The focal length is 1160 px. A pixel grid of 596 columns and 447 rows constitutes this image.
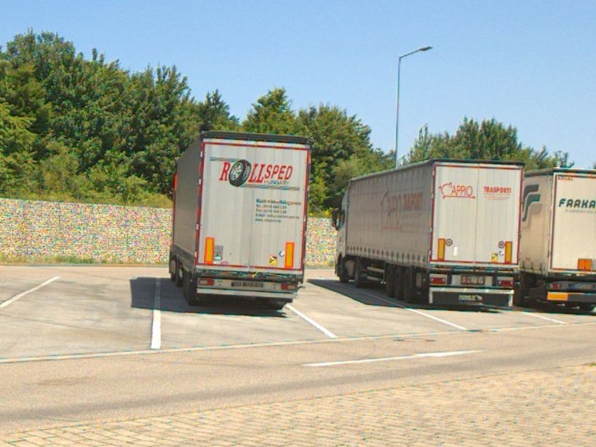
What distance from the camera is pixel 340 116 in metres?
74.5

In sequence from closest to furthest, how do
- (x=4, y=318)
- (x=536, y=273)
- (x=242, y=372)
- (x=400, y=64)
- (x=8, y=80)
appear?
(x=242, y=372) → (x=4, y=318) → (x=536, y=273) → (x=8, y=80) → (x=400, y=64)

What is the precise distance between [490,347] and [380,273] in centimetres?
2195

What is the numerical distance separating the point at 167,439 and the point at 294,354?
9.60m

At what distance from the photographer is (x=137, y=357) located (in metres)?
16.9

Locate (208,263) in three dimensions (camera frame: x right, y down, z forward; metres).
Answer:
(-2.06, 0.88, 26.64)

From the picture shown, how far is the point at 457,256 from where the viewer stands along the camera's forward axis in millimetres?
32696

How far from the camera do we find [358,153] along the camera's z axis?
73583mm

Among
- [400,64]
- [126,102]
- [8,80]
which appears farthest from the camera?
[400,64]

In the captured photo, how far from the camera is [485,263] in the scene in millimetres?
32765

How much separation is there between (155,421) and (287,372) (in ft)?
19.2

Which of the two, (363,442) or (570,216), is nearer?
(363,442)

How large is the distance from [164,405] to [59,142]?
4567cm

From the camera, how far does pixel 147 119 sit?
59.3 m

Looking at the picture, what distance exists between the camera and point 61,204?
168 feet

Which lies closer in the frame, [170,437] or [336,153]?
[170,437]

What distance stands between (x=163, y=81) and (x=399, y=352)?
1770 inches

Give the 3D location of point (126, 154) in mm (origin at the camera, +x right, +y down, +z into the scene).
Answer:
(-8802, -3376, 59255)

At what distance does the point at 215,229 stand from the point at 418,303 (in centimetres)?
992

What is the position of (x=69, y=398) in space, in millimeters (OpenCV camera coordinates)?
(-2319, 1694, 11557)

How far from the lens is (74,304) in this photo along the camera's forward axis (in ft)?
88.5

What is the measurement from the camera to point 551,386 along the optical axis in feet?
42.9

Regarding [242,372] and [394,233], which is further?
[394,233]
